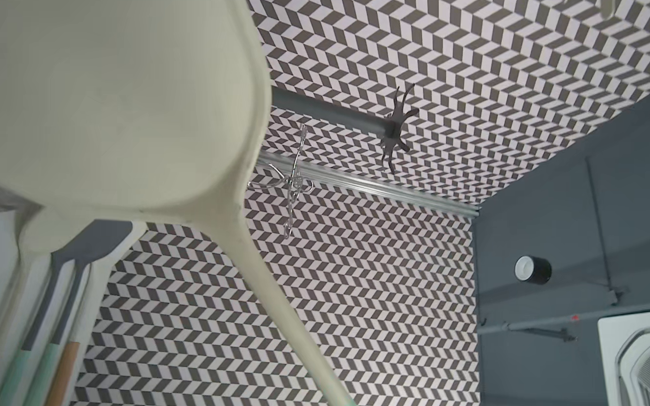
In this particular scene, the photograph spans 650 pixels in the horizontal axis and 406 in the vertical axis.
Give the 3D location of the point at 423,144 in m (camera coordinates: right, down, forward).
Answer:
(0.240, -0.126, 0.801)

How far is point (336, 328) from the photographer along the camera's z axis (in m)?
0.834

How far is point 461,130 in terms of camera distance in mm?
750

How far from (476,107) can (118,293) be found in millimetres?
857

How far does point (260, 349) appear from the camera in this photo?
30.18 inches

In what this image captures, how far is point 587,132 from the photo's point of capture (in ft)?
2.364

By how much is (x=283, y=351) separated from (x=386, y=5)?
69.7 cm

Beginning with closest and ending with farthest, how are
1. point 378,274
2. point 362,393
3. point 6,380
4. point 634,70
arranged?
point 6,380
point 634,70
point 362,393
point 378,274

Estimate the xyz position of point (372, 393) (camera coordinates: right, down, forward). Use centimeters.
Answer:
(12.2, 45.7, 79.4)

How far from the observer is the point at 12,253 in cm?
40.5

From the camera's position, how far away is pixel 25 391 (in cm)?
44.8

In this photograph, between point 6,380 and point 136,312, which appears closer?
point 6,380

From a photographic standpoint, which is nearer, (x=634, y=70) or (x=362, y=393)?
(x=634, y=70)

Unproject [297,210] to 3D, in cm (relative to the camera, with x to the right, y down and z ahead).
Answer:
(-7.3, 2.7, 93.4)

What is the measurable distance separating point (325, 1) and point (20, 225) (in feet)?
1.627

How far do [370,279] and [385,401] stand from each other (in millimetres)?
295

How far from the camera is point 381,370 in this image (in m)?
0.823

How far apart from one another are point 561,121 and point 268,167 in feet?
2.258

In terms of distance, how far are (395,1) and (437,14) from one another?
6.9cm

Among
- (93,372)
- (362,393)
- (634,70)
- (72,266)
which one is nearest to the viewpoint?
(72,266)

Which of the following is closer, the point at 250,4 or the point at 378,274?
the point at 250,4

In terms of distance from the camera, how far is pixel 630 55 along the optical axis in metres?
0.554

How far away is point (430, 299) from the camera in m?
0.943
